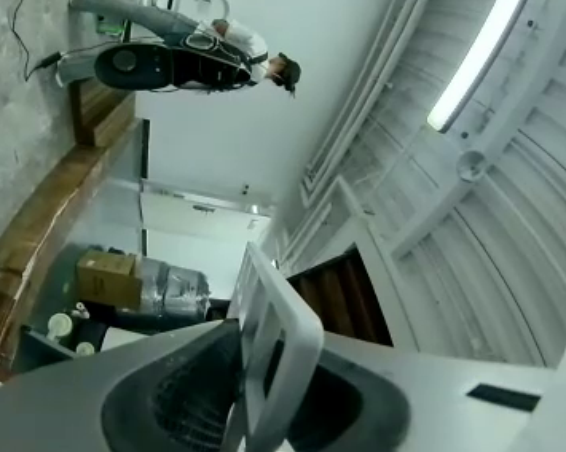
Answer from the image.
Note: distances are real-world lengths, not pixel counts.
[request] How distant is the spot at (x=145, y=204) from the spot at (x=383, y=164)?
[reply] approximately 3.17 meters
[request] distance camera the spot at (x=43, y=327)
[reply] approximately 0.92 meters
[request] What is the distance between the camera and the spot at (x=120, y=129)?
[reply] approximately 1.88 meters
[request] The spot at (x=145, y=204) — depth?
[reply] approximately 3.16 meters
